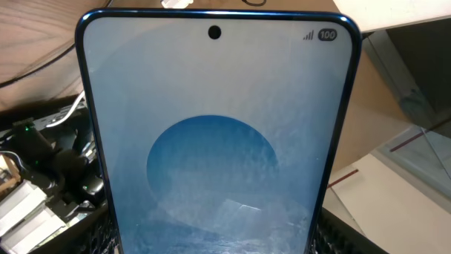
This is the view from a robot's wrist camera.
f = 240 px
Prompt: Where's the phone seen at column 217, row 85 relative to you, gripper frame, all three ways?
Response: 0.1 inches right, 2.2 inches up and 0.2 inches back, gripper frame.

